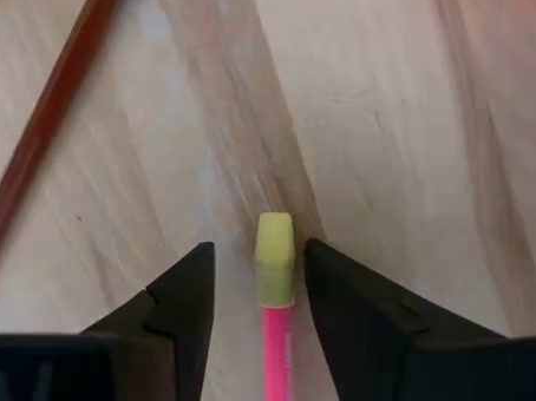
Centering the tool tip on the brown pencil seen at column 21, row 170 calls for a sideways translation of 8.1 cm to the left.
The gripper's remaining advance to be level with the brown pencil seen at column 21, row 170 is 3.0 cm.
